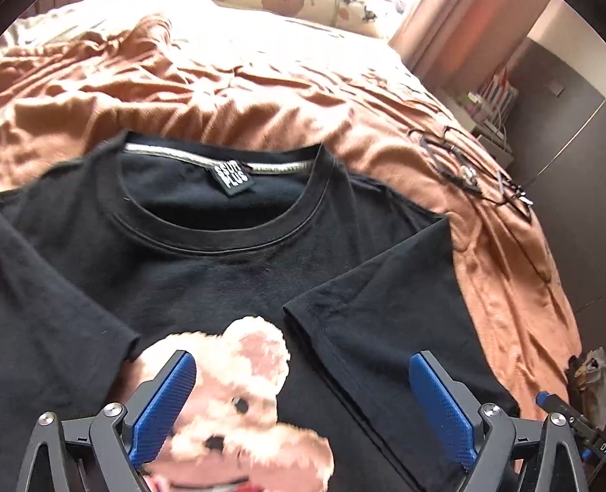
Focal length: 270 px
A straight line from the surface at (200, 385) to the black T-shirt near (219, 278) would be 2.9 in long.
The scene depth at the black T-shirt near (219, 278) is 7.1 in.
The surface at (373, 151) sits 11.5 in from the camera.
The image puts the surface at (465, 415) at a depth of 2.4 in.
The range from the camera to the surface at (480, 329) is 9.5 in.
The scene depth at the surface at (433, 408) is 3.2 in.
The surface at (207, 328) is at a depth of 6.3 in.
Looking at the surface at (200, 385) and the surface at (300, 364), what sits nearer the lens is the surface at (200, 385).
